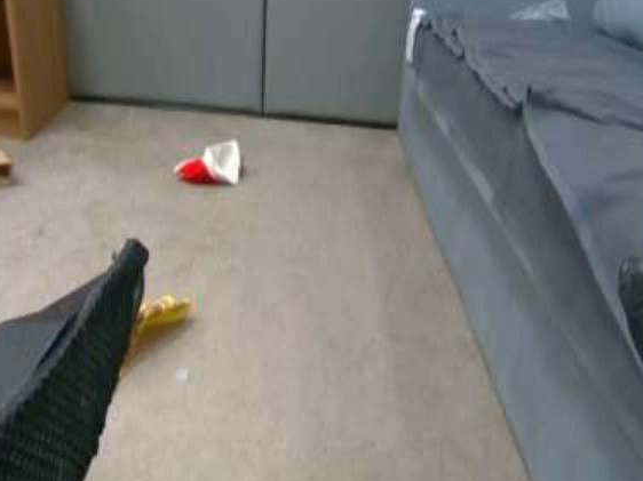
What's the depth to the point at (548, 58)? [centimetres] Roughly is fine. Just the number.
85
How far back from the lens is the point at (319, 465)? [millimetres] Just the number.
614
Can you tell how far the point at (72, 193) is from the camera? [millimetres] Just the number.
1133
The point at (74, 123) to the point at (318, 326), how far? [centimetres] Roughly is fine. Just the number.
92
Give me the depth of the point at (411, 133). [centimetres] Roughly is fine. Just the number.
138
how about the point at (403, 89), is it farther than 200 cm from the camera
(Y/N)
N
